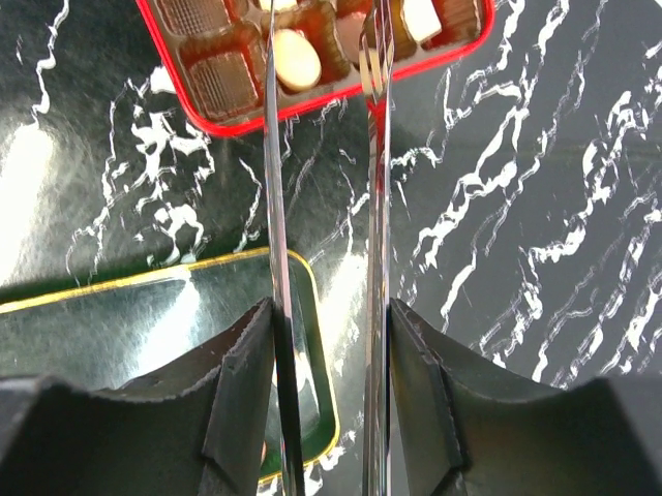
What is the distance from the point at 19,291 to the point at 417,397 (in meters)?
0.260

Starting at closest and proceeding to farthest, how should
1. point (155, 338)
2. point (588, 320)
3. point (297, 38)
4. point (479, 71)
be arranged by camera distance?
point (297, 38)
point (155, 338)
point (479, 71)
point (588, 320)

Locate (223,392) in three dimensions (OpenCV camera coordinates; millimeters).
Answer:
(-22, 28, 79)

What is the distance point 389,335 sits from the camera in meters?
0.133

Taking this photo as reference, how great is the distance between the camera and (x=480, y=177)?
32.7cm

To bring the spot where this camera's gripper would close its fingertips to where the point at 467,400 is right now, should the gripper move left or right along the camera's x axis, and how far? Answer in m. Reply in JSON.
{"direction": "right", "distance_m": 0.021}

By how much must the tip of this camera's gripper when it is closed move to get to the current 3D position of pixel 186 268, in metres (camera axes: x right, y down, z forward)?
(-0.096, -0.009, 0.118)

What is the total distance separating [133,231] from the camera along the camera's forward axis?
256 mm

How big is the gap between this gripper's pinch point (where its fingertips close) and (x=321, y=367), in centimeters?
17.0

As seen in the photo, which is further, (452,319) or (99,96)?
(452,319)

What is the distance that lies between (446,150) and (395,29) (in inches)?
3.99

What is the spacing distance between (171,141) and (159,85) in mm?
32

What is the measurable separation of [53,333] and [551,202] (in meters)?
0.396

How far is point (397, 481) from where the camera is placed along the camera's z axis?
15.20 inches

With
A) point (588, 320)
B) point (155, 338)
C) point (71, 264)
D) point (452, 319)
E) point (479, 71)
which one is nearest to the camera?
point (71, 264)

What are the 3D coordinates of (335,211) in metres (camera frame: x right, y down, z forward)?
(0.000, -0.030, 0.295)

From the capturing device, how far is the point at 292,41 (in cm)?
22.3

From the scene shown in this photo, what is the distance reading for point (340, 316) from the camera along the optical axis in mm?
320

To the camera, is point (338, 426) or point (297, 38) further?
point (338, 426)

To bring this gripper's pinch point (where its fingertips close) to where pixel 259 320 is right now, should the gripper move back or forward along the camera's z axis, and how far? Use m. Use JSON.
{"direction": "back", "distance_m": 0.030}

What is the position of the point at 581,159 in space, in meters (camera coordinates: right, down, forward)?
(0.219, -0.082, 0.355)

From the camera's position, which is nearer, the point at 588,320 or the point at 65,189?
the point at 65,189

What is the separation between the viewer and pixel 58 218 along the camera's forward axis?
0.241 metres

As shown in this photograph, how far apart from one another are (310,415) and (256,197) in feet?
0.597

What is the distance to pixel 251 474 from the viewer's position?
0.105m

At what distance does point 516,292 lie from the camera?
371 mm

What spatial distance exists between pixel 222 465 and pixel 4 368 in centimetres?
25.2
